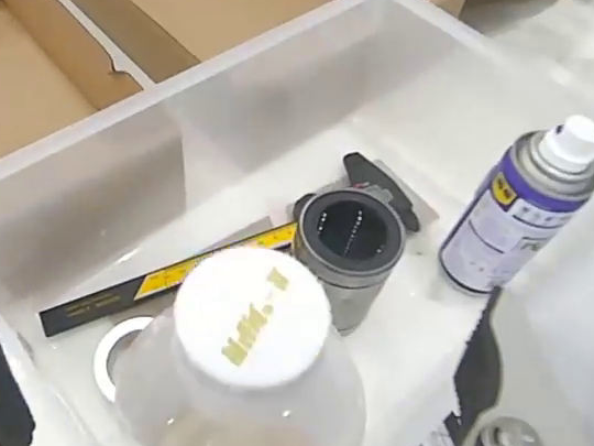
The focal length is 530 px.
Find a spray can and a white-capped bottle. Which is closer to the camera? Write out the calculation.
Spray can: pixel (519, 207), depth: about 25.1 cm
White-capped bottle: pixel (250, 389), depth: about 9.0 cm
Comparison: 9.0 < 25.1
Closer: white-capped bottle
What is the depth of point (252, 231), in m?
0.335
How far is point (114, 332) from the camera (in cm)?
27.5
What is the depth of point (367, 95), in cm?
38.0
